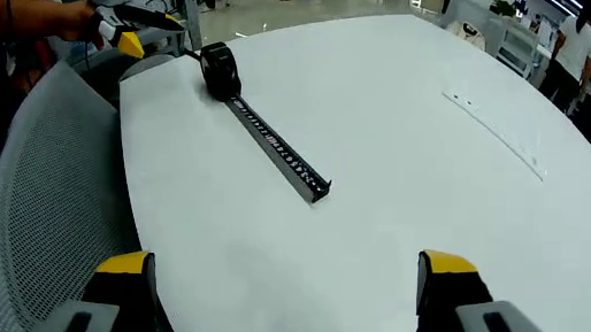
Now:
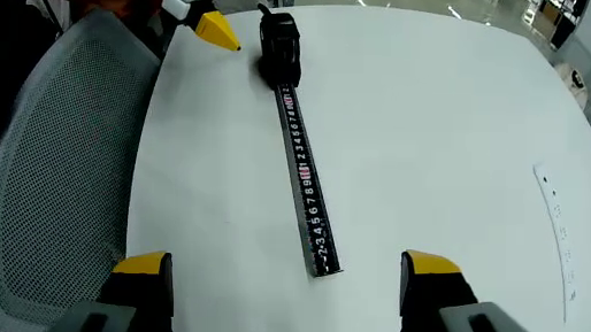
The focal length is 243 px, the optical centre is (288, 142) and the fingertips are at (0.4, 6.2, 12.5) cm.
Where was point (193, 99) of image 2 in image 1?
[160, 122]
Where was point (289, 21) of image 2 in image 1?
[222, 46]
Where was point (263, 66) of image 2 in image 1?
[210, 84]
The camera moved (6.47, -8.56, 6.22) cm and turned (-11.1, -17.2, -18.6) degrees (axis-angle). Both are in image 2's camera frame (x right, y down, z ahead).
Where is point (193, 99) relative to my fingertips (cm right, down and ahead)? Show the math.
Same point in image 1: (160, 122)
Lens distortion: too large to triangulate
Depth by eye: about 31.3 cm
Right of the camera: about -13.0 cm
Down from the camera: about -5.9 cm
Offset = (right, down, depth) - fingertips = (-13.0, -5.9, 31.3) - (0.4, 6.2, 12.5) = (-13.4, -12.1, 18.8) cm
Would closing now pinch that exact spot? no
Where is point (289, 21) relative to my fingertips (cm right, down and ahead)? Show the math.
Same point in image 1: (222, 46)
Lens distortion: small
Corrected for the turn = (222, 46) rotated by (11.1, 17.2, 18.6) degrees = (337, -17)
Shift in x = 337 - 289 = 48 px
Pixels from centre = 337 - 288 = 49 px
Depth = (focal length * move right - pixels from centre * move ahead) / shift = (243 * 6.47 - 49 * 6.22) / 48 = (1572.21 - 304.78) / 48 = 1267.43 / 48 = 26.4 cm
Right of the camera: about 0.1 cm
Down from the camera: about -14.4 cm
Offset = (right, down, depth) - fingertips = (0.1, -14.4, 26.4) - (0.4, 6.2, 12.5) = (-0.3, -20.6, 13.9) cm
Would closing now pinch that exact spot? no
